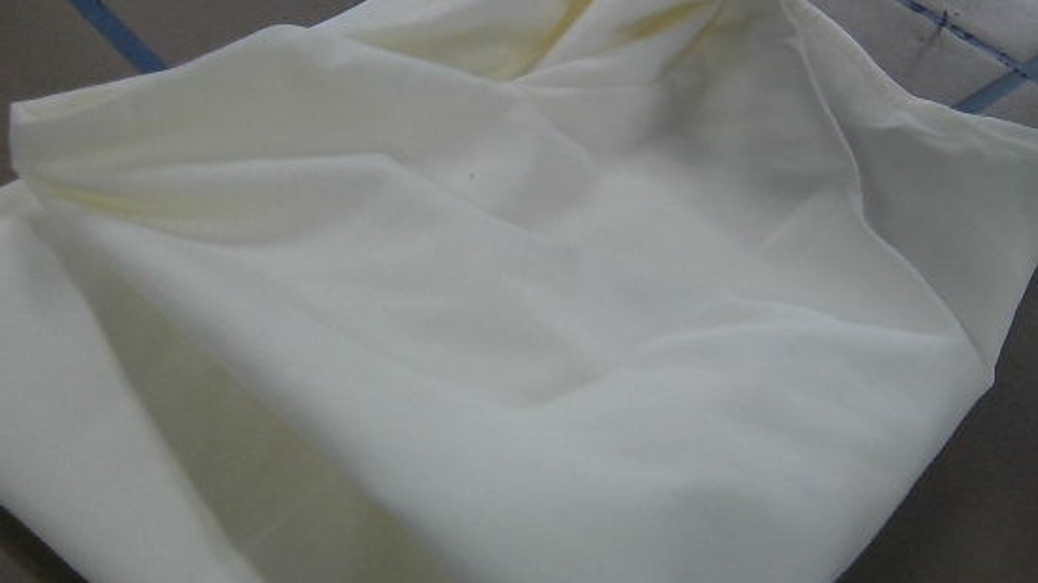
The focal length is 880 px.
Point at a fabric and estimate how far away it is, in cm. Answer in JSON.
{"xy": [487, 334], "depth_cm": 23.7}
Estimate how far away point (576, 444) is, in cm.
19.8
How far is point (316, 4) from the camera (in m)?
0.384
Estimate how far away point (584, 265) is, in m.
0.267
